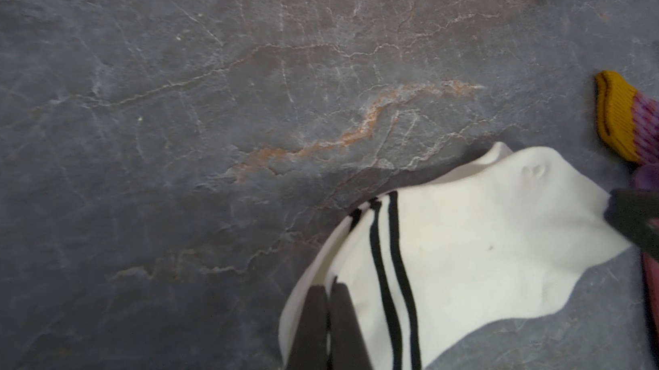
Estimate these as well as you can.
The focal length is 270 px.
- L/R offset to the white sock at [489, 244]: 95 millimetres to the right.
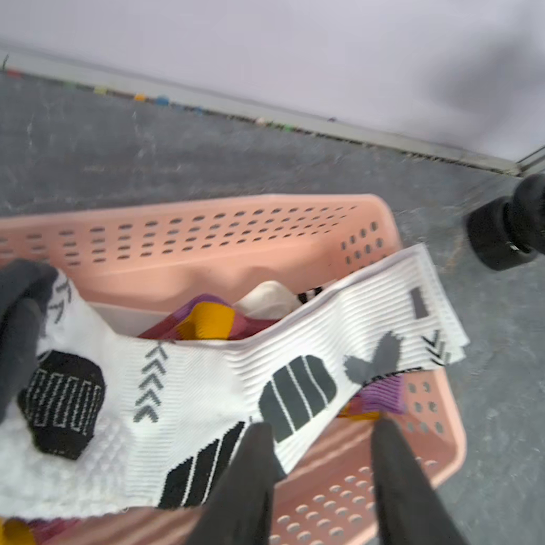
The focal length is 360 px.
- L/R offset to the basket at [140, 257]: 128 millimetres to the left.
